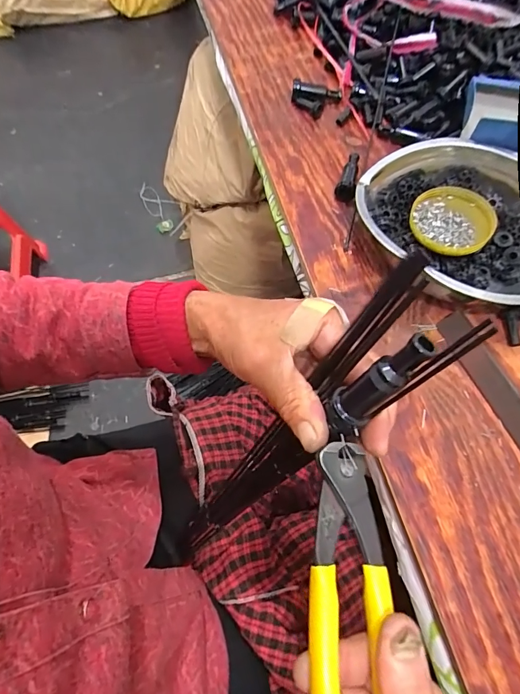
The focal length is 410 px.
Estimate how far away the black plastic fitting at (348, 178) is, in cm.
48.3
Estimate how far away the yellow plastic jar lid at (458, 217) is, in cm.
43.9
